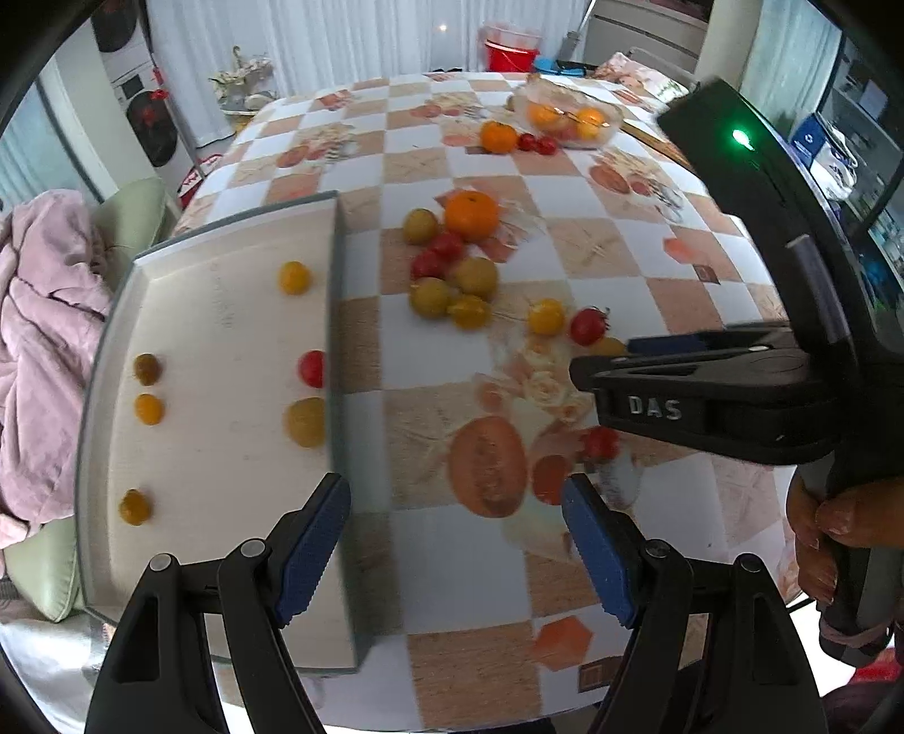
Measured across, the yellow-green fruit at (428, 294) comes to 2.4 centimetres.
